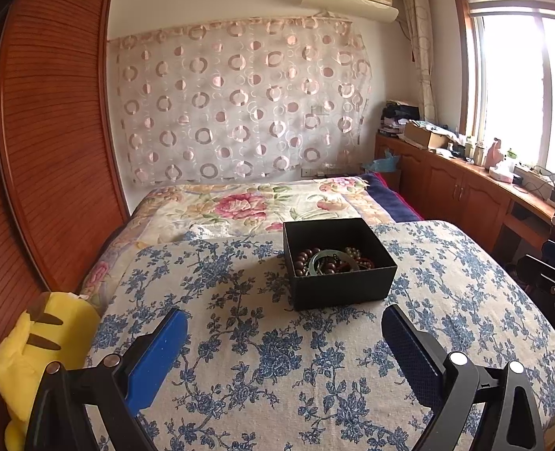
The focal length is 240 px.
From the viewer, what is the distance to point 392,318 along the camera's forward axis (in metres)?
0.092

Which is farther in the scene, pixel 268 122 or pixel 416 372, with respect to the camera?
pixel 268 122

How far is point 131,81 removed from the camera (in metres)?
1.550

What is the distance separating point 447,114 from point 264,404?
7.681ft

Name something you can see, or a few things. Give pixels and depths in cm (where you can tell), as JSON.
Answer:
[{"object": "black box", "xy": [341, 283], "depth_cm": 26.6}, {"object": "blue-flowered cloth", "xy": [285, 386], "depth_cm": 19.7}, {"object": "yellow plush toy", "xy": [37, 362]}, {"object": "wooden wardrobe", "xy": [49, 150]}, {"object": "jewelry", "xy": [331, 262], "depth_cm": 32.9}]

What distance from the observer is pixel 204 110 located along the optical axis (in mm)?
1827

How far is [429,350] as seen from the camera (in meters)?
0.063

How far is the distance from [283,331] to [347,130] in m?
2.146

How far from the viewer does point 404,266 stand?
0.347 m

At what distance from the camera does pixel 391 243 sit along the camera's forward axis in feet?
1.333

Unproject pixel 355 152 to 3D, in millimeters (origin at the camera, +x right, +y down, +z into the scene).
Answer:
(736, -699, 2152)

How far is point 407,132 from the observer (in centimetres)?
169.9

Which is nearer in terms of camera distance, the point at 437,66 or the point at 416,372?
the point at 416,372

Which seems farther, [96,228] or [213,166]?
[213,166]

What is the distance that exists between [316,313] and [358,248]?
0.147 m

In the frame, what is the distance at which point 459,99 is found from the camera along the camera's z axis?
4.524ft

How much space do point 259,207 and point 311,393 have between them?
1065 millimetres

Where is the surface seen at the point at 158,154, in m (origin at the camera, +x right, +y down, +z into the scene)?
(-1.071, -0.653, 1.923)
